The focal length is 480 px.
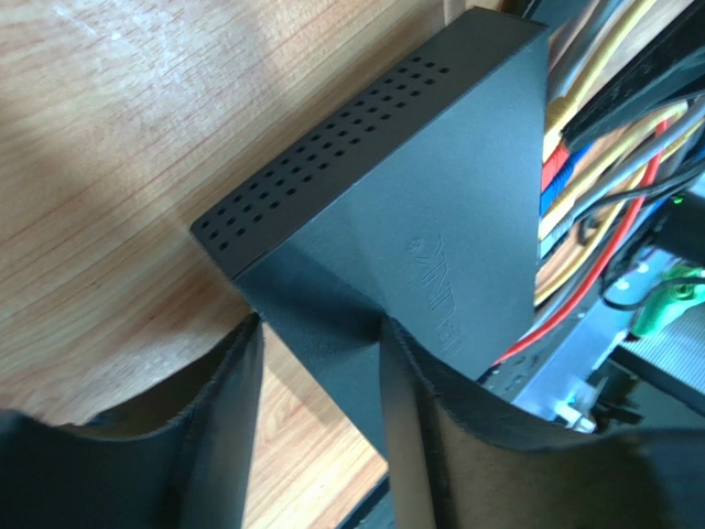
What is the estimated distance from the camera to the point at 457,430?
0.066 m

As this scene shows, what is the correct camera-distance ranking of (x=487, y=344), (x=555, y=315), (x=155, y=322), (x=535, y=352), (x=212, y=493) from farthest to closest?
(x=535, y=352)
(x=555, y=315)
(x=487, y=344)
(x=155, y=322)
(x=212, y=493)

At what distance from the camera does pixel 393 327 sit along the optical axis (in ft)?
0.431

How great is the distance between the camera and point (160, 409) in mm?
74

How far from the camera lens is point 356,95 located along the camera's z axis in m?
0.132

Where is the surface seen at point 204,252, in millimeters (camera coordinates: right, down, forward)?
(-39, -3, 122)

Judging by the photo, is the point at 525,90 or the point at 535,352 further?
the point at 535,352

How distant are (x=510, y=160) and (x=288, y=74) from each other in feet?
0.239

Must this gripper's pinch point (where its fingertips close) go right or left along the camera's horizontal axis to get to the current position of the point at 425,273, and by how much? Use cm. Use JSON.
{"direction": "right", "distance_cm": 3.3}

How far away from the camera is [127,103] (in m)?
0.090

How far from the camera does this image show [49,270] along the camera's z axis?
9.5cm

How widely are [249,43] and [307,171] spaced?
3.1 centimetres

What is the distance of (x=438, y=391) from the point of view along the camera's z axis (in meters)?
0.088

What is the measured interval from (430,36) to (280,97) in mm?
55

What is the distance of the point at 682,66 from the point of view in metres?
0.132

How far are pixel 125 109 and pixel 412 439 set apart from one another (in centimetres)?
8.3

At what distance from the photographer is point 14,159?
0.081 metres

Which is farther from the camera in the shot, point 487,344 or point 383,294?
point 487,344

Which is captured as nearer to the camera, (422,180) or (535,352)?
(422,180)

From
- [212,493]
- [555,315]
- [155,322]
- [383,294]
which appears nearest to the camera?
[212,493]

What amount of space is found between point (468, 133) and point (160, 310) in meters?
0.094

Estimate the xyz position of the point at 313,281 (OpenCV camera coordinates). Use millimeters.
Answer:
(-10, 4, 120)

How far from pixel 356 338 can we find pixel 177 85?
8.6cm

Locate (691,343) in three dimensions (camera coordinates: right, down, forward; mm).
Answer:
(2964, 693, 4313)

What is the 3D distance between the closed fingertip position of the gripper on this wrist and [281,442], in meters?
0.085

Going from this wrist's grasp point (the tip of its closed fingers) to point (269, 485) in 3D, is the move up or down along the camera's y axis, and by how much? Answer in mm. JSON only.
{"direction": "down", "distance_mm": 84}

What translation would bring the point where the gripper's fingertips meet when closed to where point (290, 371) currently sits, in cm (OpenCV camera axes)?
(-1.4, 2.1, 3.2)
